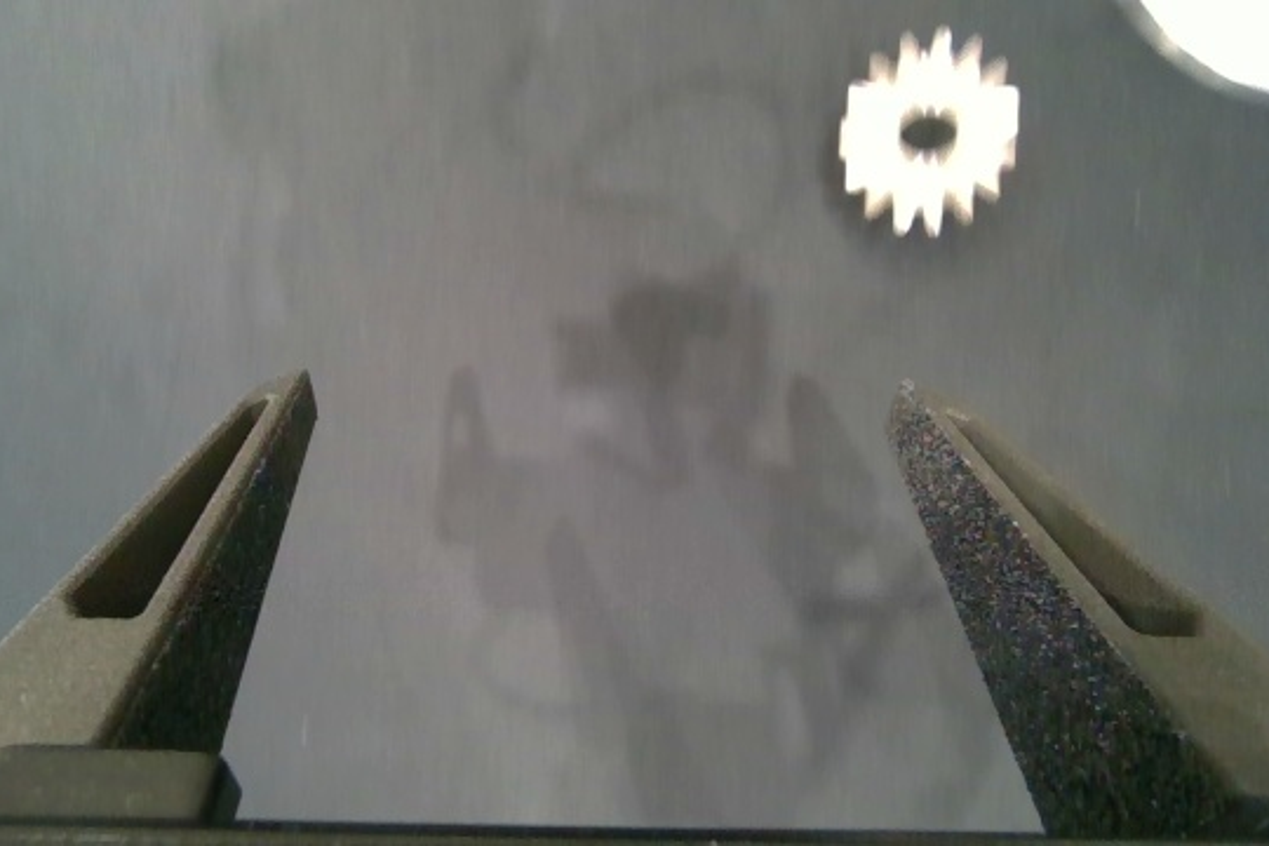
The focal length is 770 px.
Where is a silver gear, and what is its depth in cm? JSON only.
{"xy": [938, 90], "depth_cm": 18.4}
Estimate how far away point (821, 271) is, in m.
0.218
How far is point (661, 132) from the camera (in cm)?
21.7
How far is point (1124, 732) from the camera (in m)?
0.073
